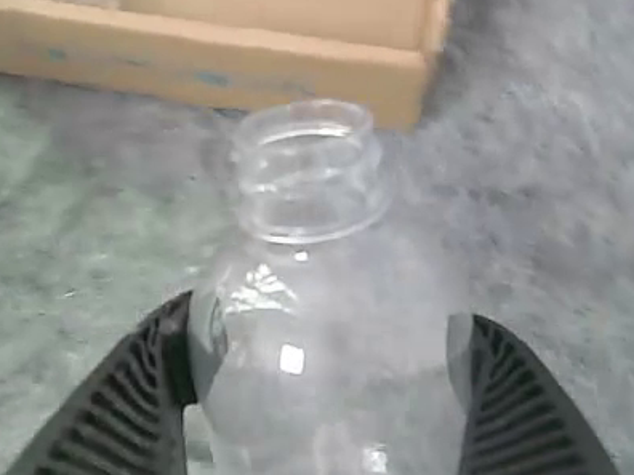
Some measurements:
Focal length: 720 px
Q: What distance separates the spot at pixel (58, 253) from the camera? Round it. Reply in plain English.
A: The camera is 0.24 metres from the spot at pixel (58, 253).
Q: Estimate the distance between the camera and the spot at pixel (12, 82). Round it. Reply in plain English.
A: It's 0.25 metres away.
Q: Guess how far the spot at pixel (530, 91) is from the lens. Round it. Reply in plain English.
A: 0.23 metres.
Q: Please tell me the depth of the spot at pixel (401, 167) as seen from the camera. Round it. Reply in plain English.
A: 0.23 metres or so.
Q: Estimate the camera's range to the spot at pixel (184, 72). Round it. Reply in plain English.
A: I'd say 0.21 metres.
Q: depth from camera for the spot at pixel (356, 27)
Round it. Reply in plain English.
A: Roughly 0.24 metres.
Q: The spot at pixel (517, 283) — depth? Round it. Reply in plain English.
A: Roughly 0.22 metres from the viewpoint.
